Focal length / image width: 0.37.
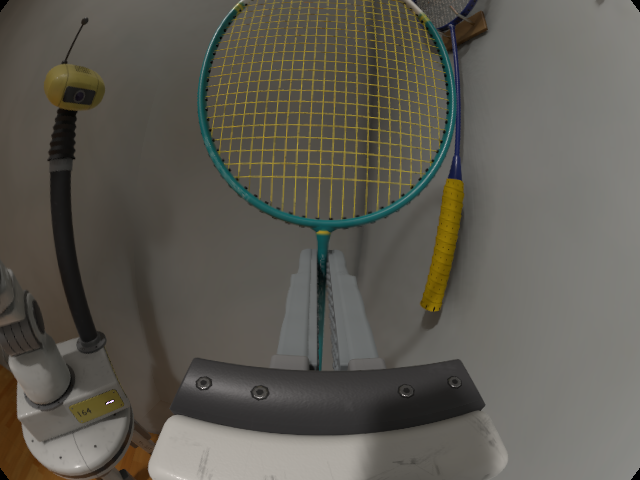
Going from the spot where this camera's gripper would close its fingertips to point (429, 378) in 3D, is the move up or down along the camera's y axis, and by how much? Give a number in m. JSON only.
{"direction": "down", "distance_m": 0.024}

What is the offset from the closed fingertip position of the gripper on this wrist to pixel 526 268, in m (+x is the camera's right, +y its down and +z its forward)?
(0.219, 0.016, 0.016)

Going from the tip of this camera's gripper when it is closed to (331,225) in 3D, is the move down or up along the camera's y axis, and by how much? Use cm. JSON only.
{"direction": "up", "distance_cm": 2.3}

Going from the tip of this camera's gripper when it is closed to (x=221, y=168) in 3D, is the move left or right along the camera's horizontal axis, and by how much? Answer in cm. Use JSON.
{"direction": "left", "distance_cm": 6.6}

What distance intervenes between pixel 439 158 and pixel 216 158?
15.3 cm

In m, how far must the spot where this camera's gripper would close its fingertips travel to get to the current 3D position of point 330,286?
0.04

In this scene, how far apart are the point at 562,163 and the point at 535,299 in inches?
5.52

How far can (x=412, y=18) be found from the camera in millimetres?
322

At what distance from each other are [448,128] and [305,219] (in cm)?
12.4

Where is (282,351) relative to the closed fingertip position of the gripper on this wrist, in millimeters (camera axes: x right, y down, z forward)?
(-14, 24, -93)

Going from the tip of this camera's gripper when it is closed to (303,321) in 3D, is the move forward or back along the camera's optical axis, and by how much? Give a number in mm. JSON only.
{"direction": "back", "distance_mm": 77}

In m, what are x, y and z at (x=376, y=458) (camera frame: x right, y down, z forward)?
(0.011, 0.044, 0.032)

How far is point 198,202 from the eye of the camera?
20.45 inches

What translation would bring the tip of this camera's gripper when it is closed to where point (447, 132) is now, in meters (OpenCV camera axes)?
(0.092, -0.093, -0.025)

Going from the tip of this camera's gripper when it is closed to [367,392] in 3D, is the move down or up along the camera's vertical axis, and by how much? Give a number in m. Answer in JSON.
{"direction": "down", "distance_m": 0.024}

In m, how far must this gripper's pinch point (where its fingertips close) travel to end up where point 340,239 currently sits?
0.46

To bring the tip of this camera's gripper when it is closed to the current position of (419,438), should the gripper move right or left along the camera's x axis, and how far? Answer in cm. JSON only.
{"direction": "right", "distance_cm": 2.0}

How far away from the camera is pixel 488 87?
207 millimetres

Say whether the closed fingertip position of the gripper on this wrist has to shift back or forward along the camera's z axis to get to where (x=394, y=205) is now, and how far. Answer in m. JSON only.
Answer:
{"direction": "back", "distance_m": 0.019}

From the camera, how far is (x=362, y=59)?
0.52 metres
